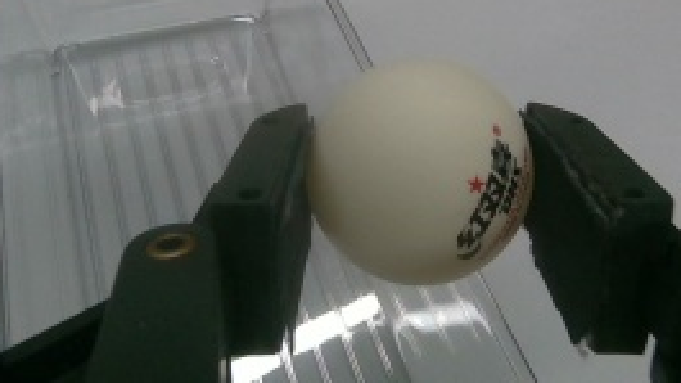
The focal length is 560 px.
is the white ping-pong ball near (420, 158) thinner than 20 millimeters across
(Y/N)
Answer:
N
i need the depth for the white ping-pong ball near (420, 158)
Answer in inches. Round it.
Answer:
The camera is 3 inches from the white ping-pong ball near (420, 158).
